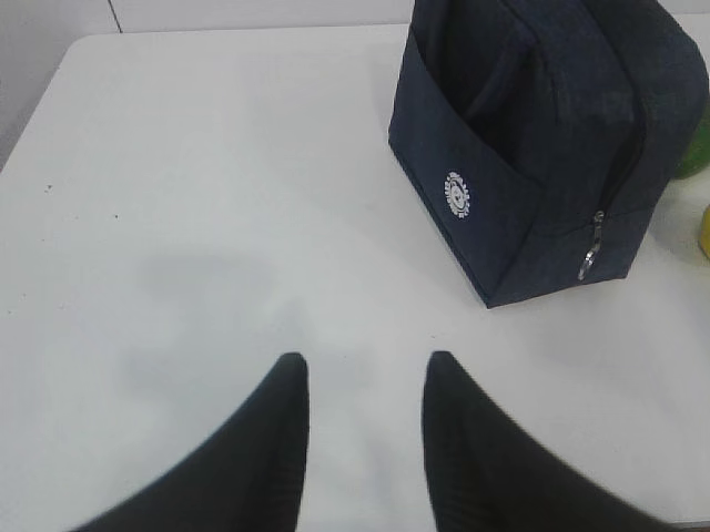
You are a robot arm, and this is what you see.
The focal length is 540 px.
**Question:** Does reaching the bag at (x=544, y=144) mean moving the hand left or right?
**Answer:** It's right for the bag at (x=544, y=144).

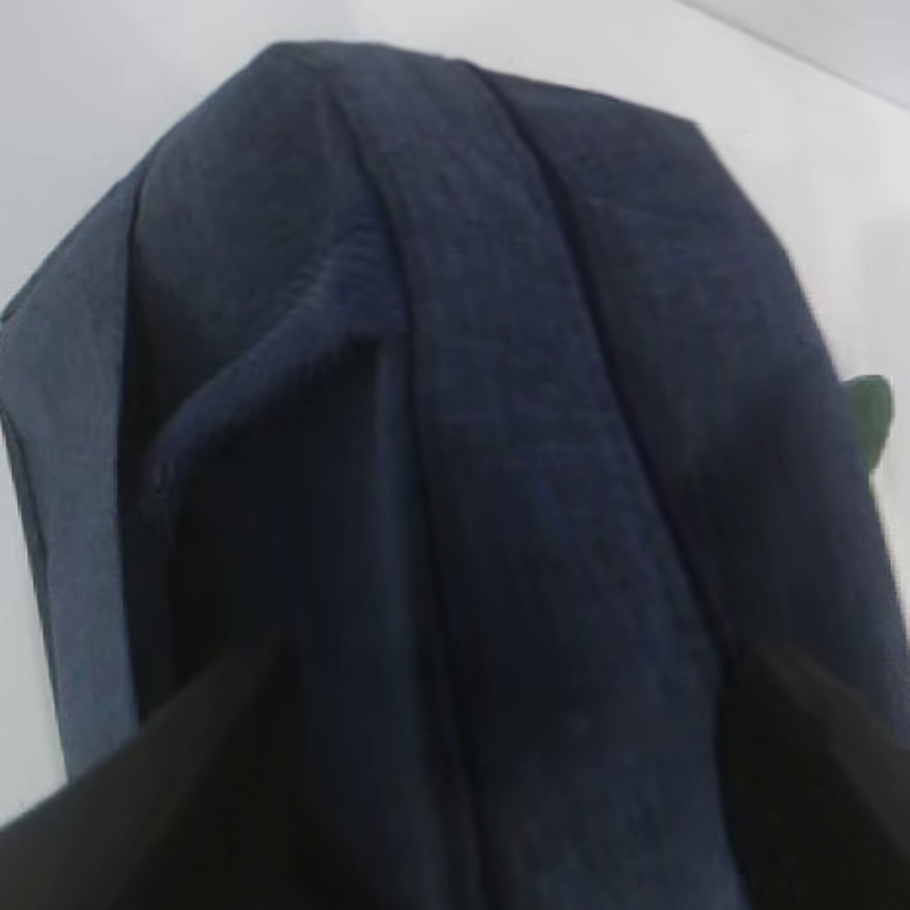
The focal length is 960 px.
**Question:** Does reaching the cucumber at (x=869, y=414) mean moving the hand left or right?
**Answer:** It's right for the cucumber at (x=869, y=414).

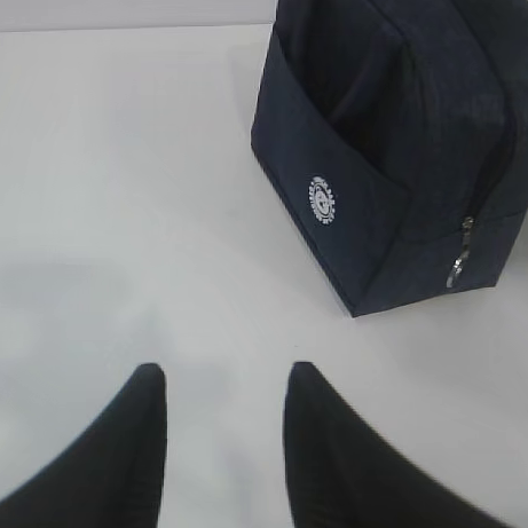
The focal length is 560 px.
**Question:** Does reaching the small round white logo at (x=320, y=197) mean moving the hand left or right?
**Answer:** It's right for the small round white logo at (x=320, y=197).

